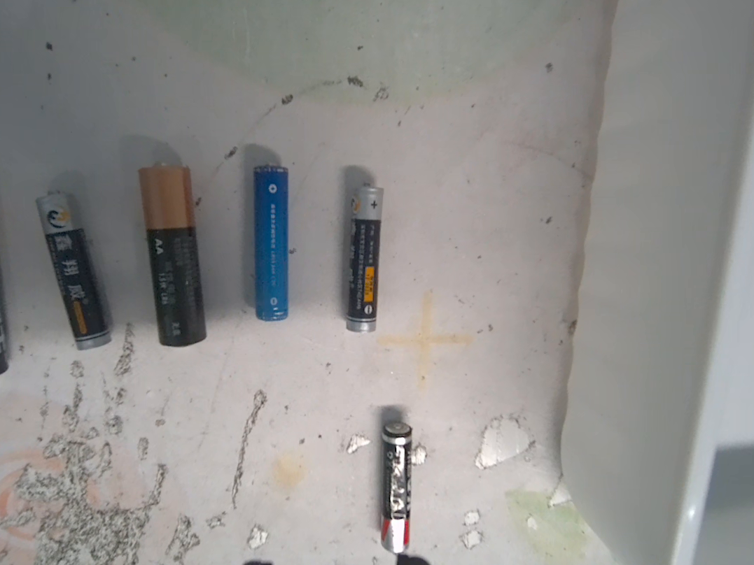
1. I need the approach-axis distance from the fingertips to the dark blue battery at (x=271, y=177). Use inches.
Approximately 2.8 inches.
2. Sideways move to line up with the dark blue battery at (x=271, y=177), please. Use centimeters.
1.9 centimeters left.
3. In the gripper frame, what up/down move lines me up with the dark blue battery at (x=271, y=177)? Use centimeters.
5.3 centimeters up.
